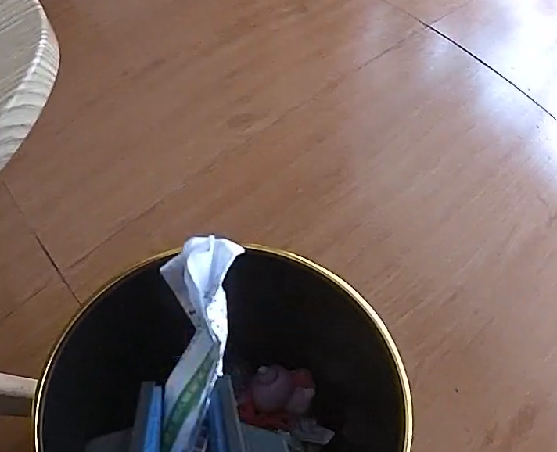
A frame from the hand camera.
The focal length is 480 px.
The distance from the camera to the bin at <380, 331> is 29.7 centimetres.
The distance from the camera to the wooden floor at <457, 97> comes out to 76.3 centimetres.
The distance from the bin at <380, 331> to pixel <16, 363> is 48.5 centimetres.
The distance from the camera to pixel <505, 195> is 66.1 centimetres.
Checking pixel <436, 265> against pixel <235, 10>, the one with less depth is pixel <436, 265>.
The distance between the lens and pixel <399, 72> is 79.2 centimetres.
